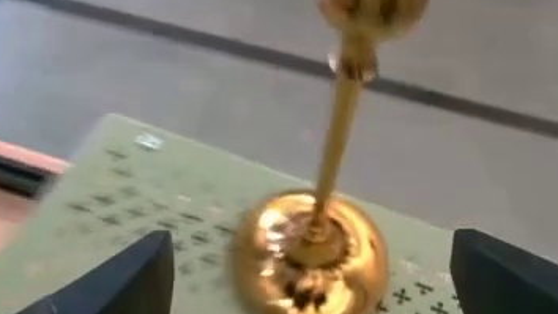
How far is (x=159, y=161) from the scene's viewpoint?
243mm

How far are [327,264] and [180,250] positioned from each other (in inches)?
2.45

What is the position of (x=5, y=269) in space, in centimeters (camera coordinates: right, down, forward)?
(-11.1, 4.6, 20.6)

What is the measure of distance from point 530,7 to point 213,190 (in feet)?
7.343

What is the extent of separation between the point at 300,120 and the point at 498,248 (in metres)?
1.561

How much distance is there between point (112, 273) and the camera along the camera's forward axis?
8.1 cm

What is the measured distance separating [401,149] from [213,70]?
679 millimetres

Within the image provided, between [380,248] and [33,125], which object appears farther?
[33,125]

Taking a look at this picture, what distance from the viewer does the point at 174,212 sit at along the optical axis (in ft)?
0.743

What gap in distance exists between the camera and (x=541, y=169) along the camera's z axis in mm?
1596

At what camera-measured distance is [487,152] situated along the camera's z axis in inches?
64.03

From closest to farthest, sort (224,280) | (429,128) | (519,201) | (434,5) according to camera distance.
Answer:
(224,280), (519,201), (429,128), (434,5)

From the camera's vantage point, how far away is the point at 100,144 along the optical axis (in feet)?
0.809

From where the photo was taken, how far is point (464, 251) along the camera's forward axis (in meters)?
0.102

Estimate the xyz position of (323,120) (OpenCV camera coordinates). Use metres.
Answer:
(0.144, -0.115, 1.656)

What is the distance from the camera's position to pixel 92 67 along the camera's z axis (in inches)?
67.93

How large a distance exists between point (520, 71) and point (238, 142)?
107.4 cm

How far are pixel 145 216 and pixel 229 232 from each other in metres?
0.037

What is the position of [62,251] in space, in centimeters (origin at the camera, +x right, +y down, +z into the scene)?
(-9.0, 4.0, 21.2)

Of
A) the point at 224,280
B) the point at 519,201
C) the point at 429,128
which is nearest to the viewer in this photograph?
the point at 224,280

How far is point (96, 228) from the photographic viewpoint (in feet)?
0.721

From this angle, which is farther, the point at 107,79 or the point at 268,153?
the point at 107,79

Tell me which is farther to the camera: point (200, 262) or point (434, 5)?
point (434, 5)
